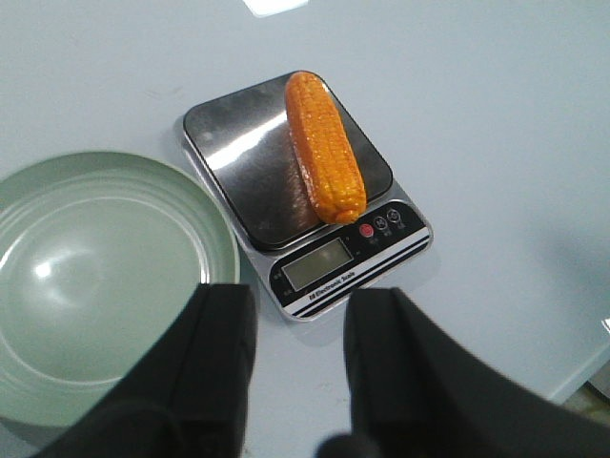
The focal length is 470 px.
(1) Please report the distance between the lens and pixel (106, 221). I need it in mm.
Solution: Looks like 360 millimetres.
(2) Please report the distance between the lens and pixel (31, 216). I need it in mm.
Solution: Looks like 349 millimetres.
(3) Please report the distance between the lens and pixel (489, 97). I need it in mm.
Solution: Looks like 511 millimetres.
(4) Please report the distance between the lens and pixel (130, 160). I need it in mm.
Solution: Looks like 369 millimetres.
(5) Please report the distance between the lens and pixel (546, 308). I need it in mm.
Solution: Looks like 398 millimetres.
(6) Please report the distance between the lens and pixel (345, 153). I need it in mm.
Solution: Looks like 344 millimetres.
